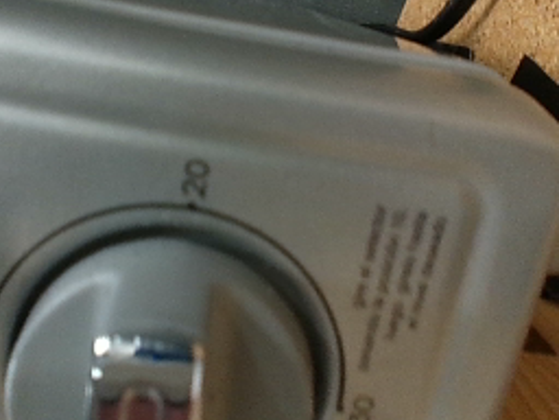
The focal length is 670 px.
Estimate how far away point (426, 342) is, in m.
0.079
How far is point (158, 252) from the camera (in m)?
0.074
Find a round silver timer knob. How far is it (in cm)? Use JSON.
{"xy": [158, 335], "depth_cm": 6.4}
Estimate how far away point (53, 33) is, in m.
0.070
